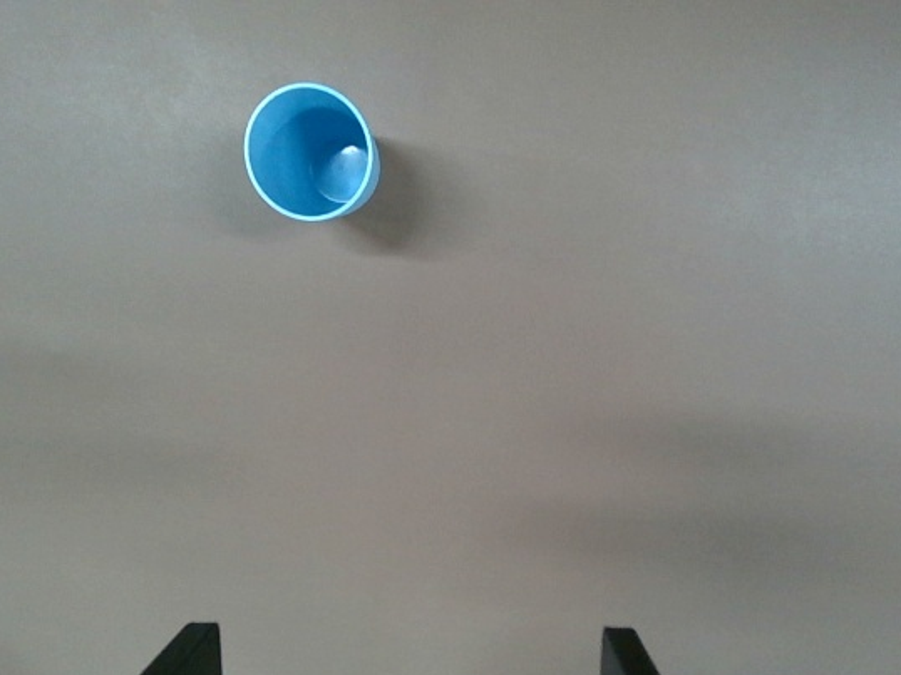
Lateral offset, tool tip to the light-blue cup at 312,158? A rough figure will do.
Something like 10 cm left.
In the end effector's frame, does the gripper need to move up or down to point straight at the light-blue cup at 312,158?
You'd move up.
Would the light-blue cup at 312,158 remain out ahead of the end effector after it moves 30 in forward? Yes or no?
no
